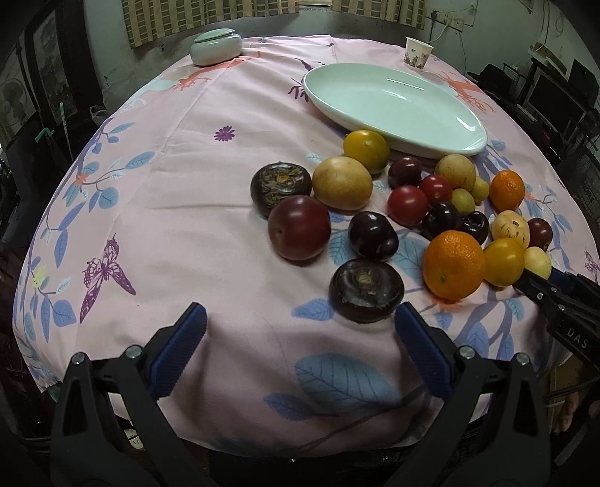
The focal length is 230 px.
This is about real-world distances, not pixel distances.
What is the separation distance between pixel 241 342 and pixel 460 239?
141mm

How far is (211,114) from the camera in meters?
0.258

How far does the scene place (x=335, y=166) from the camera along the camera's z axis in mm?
157

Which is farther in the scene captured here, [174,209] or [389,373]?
[174,209]

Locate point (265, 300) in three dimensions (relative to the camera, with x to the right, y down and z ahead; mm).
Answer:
(-20, 37, 132)

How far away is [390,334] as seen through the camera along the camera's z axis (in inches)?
4.32

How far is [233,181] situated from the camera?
191 millimetres

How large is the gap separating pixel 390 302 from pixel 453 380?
0.061m

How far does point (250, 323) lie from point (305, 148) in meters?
0.166

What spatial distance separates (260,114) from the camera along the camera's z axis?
9.97 inches

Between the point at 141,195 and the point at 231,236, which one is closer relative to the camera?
the point at 231,236

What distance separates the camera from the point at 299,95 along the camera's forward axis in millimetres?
276

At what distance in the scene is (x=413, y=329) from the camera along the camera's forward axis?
0.293 ft

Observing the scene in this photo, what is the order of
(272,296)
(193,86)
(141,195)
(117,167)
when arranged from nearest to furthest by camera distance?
(272,296), (141,195), (117,167), (193,86)

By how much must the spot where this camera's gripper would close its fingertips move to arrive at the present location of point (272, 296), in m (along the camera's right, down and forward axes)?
(-0.016, 0.000, 0.003)

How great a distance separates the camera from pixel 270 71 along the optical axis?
33.3 cm

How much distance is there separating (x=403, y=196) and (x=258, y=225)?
0.354 ft

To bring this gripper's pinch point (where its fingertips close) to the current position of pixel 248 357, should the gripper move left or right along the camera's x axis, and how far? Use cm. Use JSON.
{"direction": "left", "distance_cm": 2.6}

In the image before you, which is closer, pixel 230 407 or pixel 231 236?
pixel 230 407

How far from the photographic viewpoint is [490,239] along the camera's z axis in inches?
6.27

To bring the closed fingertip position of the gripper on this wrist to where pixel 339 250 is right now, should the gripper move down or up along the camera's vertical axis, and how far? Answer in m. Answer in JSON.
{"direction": "up", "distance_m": 0.026}

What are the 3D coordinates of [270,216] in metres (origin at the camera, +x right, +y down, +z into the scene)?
(-0.018, -0.013, 0.142)

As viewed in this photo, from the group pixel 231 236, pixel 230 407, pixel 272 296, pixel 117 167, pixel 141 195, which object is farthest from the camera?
pixel 117 167

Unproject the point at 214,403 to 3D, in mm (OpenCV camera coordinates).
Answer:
(-45, 87, 91)

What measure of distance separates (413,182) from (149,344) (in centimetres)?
19.9

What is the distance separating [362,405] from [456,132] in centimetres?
33.4

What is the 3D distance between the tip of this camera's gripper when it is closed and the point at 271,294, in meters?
0.017
